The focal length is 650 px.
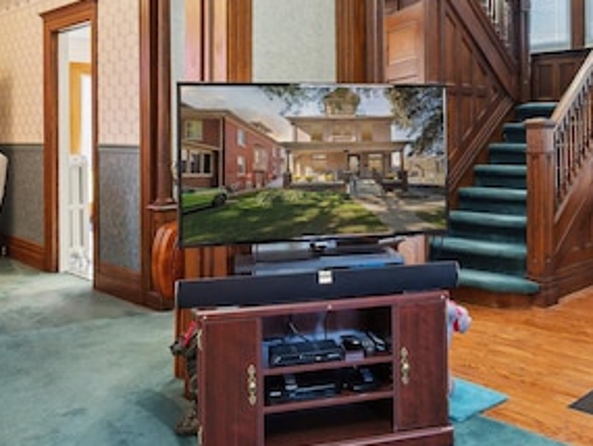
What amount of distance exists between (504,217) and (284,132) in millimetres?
2860

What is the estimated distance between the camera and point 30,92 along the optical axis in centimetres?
654

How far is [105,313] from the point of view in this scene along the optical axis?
475 centimetres

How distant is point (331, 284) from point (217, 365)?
0.46 m

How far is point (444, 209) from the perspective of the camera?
101 inches

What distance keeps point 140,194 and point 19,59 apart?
2.83 meters

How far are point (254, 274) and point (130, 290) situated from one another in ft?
9.22

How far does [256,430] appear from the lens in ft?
7.78

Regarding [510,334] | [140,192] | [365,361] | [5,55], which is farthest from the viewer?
[5,55]

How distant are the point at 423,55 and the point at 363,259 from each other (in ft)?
10.3

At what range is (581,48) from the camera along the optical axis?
616 cm

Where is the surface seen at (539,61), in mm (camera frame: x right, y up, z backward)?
(2514, 1658, -6315)

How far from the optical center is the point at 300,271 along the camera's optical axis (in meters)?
2.36

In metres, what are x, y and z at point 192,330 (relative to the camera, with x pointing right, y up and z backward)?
(-0.38, -0.40, -2.69)

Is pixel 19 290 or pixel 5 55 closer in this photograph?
pixel 19 290

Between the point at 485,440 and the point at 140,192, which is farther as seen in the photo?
the point at 140,192

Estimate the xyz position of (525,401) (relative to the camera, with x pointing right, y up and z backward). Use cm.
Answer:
(102, -78, -286)

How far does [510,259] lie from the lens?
4.49 metres

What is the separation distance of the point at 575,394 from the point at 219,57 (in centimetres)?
218

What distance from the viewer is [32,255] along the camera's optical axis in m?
6.53

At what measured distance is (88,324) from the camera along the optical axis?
450cm

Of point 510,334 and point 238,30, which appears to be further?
point 510,334

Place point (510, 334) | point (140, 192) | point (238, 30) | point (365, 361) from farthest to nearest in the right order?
point (140, 192), point (510, 334), point (238, 30), point (365, 361)
